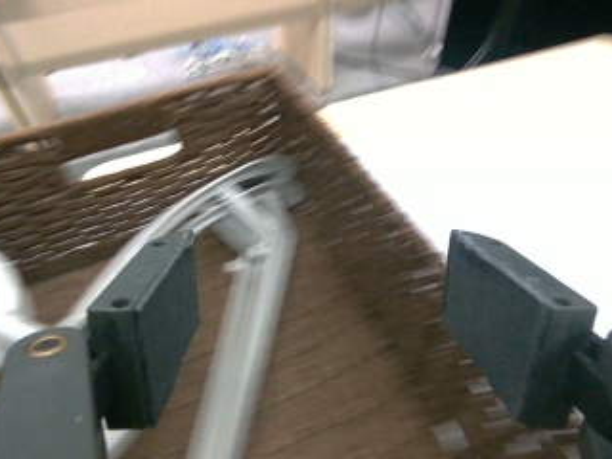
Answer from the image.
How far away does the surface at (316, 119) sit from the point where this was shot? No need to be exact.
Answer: It's about 28 cm away.
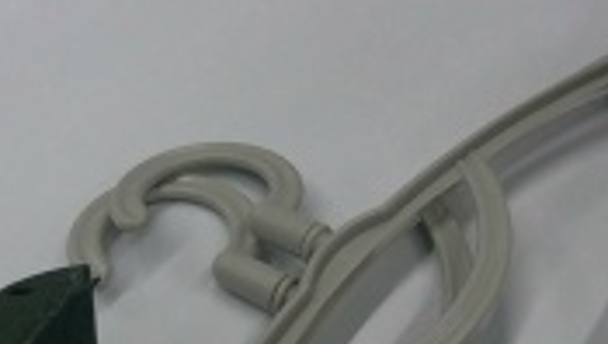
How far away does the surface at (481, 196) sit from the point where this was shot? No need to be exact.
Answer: It's about 25 cm away.
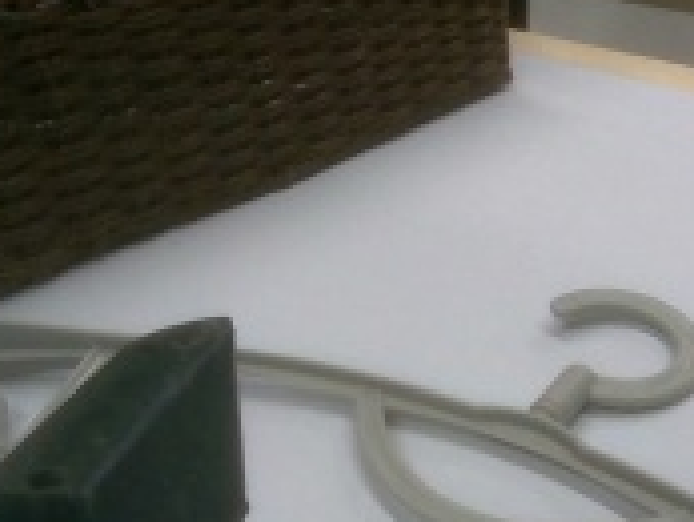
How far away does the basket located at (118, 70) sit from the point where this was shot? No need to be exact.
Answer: It's about 40 cm away.
